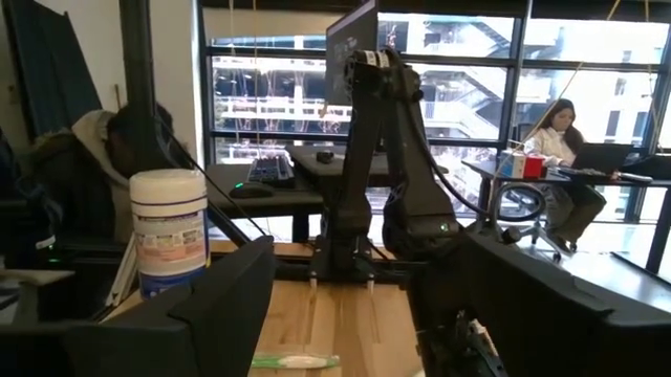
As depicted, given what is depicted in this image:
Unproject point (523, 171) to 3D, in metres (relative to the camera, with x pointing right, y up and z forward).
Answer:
(1.103, 0.101, 2.046)

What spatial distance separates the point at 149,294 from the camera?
0.513 m

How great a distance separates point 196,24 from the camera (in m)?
2.999

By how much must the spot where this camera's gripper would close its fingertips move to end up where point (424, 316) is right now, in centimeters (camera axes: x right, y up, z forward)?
(6.5, -10.1, 20.3)

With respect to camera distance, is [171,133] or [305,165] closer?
[171,133]

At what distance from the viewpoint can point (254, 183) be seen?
1.006m

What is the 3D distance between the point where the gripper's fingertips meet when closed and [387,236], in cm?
26.0

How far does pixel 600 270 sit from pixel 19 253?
3238 millimetres

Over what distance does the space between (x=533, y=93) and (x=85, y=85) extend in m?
3.842

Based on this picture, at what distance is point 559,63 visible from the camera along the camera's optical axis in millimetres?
3211

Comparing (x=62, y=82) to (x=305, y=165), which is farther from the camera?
(x=62, y=82)

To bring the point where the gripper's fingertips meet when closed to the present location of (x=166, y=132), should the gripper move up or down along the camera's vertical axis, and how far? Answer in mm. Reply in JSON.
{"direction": "up", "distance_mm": 119}

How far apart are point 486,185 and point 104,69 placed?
308.9 centimetres

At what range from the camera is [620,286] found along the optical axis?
7.545 feet

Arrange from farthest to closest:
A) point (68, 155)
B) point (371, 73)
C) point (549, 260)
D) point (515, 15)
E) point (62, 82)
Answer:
point (515, 15) > point (549, 260) > point (62, 82) > point (68, 155) > point (371, 73)

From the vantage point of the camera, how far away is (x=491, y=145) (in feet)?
11.199

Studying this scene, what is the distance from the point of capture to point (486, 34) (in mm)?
3213

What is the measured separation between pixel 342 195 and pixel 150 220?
0.299 meters

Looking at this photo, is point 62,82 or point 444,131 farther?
point 444,131

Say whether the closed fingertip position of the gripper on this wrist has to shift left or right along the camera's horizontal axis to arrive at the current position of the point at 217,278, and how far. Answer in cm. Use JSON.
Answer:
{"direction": "left", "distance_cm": 3.8}

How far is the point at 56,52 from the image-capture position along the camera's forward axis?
7.063 ft

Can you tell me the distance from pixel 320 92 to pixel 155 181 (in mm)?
2919

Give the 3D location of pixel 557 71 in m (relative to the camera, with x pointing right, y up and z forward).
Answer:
(2.071, 1.118, 3.227)

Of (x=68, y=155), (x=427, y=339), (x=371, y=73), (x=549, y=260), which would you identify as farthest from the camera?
(x=549, y=260)

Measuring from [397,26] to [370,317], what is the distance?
10.728 feet

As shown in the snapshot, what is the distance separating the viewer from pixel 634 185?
2121 millimetres

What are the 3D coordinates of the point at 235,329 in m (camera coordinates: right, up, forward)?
(-0.024, -0.031, 0.074)
